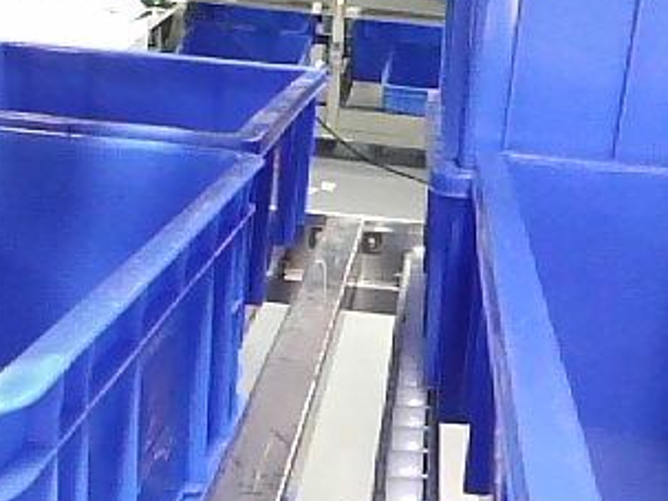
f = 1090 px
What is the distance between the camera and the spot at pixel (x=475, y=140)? About 25.4 inches.
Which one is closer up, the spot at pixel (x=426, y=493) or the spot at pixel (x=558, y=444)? Going with the spot at pixel (x=558, y=444).
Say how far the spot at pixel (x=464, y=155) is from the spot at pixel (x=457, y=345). 4.7 inches or so.
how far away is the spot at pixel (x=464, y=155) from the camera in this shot Looks like 25.6 inches.
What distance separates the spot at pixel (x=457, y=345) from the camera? Roughly 26.7 inches from the viewpoint.
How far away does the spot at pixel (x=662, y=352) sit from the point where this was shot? The spot at pixel (x=662, y=352) sits about 24.8 inches away.
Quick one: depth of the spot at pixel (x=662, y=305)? It's roughly 24.6 inches from the lens.
